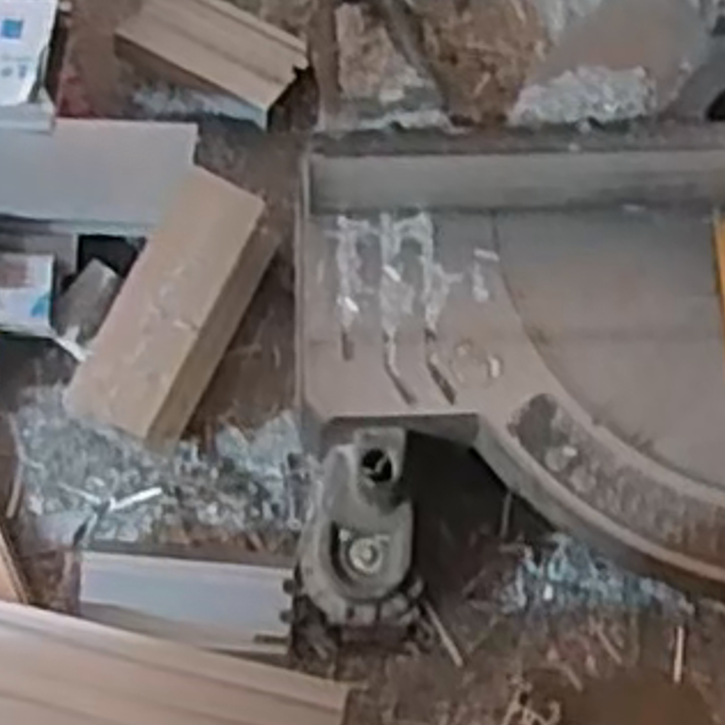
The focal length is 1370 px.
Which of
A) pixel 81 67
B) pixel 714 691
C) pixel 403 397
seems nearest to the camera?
pixel 403 397

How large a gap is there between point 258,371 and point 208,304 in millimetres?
88

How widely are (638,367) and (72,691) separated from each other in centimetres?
32.7

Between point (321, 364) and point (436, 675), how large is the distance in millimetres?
195

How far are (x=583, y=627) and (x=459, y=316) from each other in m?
0.202

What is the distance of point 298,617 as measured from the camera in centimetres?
73.7

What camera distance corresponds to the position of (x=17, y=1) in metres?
0.610

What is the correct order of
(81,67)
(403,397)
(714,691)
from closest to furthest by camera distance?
(403,397), (714,691), (81,67)

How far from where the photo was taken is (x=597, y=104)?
0.683 metres

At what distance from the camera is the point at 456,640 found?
0.742m

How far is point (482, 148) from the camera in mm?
613

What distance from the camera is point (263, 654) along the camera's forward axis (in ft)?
2.317

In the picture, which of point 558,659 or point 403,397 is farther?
point 558,659

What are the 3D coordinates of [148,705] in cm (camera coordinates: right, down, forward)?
(-10.8, 17.3, 70.2)

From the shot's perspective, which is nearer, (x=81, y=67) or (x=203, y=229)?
(x=203, y=229)

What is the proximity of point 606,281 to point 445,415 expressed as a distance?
0.103 meters

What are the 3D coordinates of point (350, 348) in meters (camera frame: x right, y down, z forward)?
(-0.006, -0.007, 0.654)

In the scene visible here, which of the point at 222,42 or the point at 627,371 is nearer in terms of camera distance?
the point at 627,371

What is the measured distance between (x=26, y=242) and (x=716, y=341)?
1.268ft

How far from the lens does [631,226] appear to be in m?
0.671

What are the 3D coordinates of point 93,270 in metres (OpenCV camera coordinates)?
(-0.155, -0.053, 0.786)

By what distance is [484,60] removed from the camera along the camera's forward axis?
0.847 meters

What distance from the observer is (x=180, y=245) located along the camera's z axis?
0.703 m
